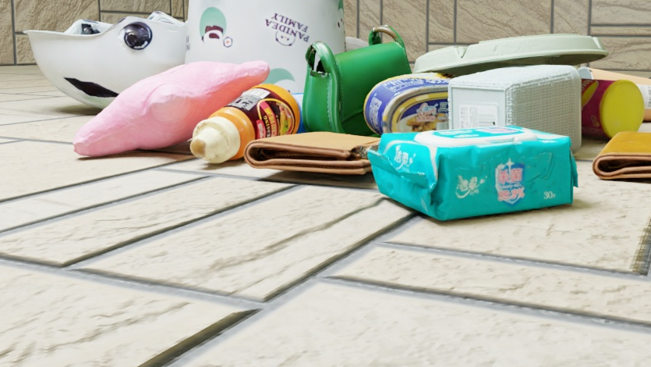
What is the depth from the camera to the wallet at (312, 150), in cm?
62.2
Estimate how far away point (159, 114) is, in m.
0.696
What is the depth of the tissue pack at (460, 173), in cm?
50.7
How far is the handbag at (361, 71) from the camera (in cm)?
78.0
